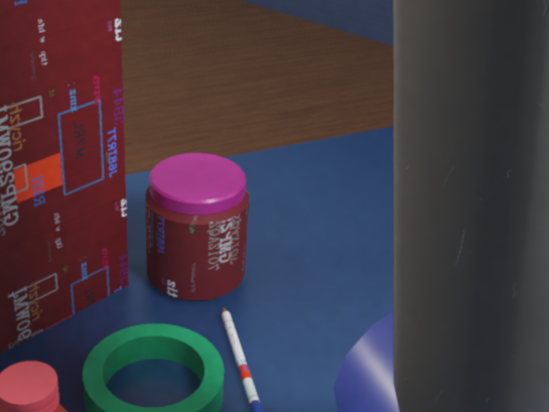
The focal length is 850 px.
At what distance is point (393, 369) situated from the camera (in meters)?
0.45

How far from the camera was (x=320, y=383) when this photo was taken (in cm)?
66.4

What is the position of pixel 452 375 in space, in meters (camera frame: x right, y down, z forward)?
(0.080, 0.076, 0.386)

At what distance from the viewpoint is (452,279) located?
1.164 feet

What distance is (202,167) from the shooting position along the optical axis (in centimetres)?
72.5

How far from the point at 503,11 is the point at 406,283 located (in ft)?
0.46

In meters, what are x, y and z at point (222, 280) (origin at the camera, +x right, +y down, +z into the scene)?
(-0.045, 0.064, 0.727)

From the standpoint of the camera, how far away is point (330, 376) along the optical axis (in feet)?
2.20

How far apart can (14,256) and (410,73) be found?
1.342ft

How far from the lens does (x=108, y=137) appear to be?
0.66 m

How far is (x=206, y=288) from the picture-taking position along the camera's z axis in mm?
724

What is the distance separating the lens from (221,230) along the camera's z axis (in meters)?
0.70

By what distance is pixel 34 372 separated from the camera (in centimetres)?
41.9

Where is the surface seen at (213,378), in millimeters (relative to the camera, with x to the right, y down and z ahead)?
(-45, 127, 626)

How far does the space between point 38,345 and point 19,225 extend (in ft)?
0.36
